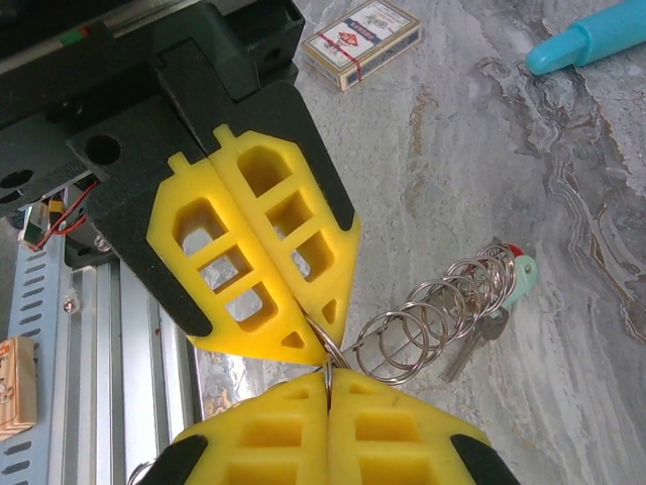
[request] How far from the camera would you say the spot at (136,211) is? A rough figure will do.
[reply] 8 cm.
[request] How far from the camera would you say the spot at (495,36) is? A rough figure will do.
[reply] 33 cm.
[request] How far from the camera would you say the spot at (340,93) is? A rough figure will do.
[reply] 34 cm.
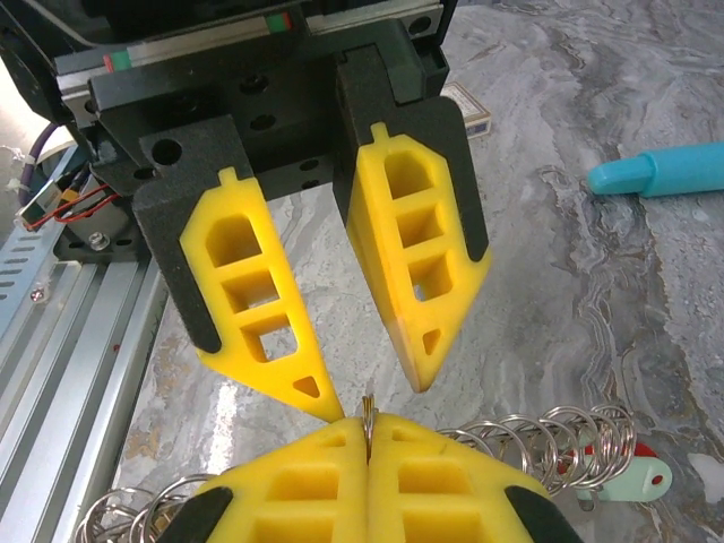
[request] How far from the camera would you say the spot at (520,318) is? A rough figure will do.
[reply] 26 cm.
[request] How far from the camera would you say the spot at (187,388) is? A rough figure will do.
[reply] 25 cm.
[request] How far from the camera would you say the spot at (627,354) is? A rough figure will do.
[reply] 24 cm.
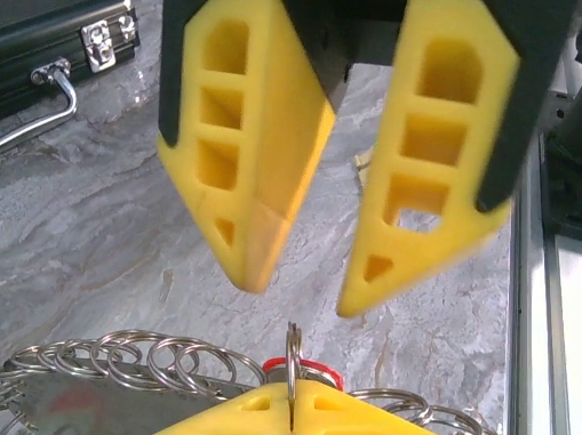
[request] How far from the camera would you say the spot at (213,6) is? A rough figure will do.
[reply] 9 cm.
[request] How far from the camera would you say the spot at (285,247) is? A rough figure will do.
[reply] 29 cm.
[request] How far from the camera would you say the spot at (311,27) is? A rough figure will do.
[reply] 11 cm.
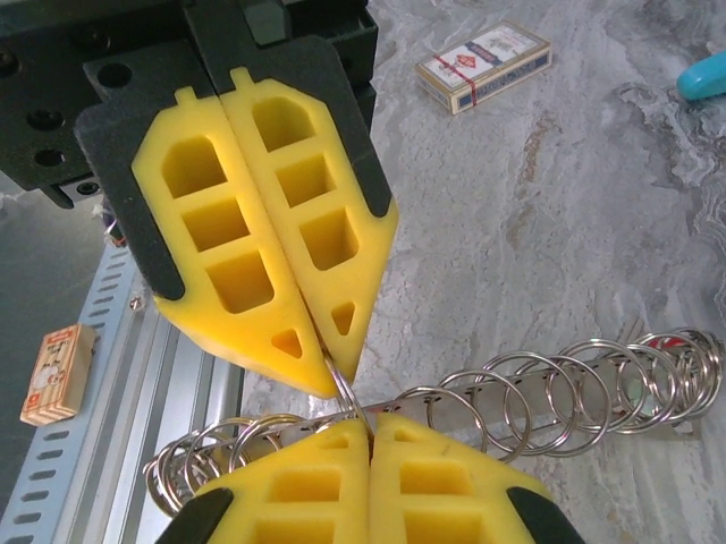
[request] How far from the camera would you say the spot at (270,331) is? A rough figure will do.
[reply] 8 cm.
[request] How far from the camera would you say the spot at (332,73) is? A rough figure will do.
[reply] 9 cm.
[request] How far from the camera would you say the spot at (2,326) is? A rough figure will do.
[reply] 34 cm.
